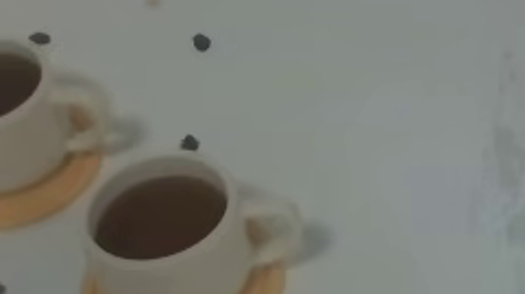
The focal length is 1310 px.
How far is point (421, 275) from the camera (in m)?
0.462
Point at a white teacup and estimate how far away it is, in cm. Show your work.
Location: (153, 286)
Endpoints: (101, 293), (240, 188)
Apparent size = √((240 − 101)² + (293 − 188)²) = 174 px
Real size ≈ 5.9 cm
Depth = focal length × real size ÷ apparent size = 1310 × 5.9 ÷ 174 = 44.4 cm
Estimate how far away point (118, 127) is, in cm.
53.5
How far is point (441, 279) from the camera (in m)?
0.459
